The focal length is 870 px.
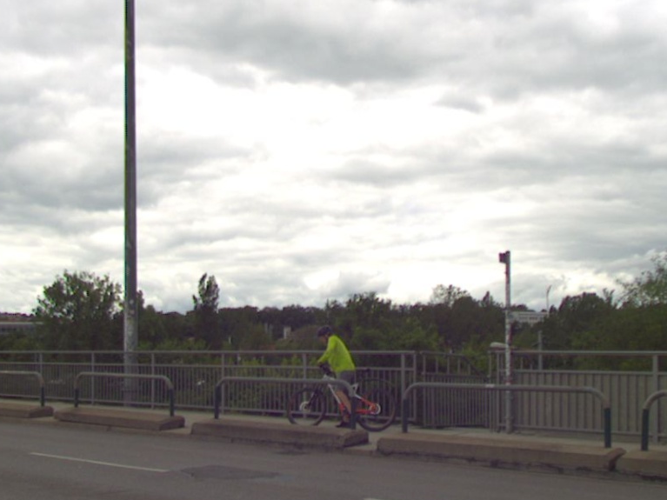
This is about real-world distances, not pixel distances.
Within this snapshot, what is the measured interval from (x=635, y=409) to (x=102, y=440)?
28.3ft

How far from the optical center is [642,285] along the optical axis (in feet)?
178

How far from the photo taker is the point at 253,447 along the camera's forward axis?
44.0 ft

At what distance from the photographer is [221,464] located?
35.7ft

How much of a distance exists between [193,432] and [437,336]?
2060 cm

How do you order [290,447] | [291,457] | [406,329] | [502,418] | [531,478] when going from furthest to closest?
[406,329]
[502,418]
[290,447]
[291,457]
[531,478]

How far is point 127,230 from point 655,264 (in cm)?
4097

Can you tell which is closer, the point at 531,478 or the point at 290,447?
the point at 531,478

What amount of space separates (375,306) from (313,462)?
19.4 metres

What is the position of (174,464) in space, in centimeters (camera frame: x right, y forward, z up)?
(-209, 1106, -273)

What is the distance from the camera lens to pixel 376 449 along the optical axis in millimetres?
12388

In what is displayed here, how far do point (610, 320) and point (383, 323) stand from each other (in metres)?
25.2

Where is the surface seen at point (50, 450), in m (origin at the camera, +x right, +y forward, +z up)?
(-4.22, 12.47, -2.90)

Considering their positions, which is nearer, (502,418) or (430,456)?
(430,456)

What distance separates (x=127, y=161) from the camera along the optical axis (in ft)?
70.0

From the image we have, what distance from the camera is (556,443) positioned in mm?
12957

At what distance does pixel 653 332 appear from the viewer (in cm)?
5165

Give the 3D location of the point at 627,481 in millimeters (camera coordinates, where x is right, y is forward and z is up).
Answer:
(3329, 9893, -2566)

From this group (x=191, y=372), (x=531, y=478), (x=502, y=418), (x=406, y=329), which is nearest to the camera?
(x=531, y=478)

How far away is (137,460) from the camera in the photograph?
11.3 meters

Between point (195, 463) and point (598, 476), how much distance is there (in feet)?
16.5

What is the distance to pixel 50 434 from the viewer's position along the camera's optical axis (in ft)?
50.1

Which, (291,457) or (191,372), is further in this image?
(191,372)
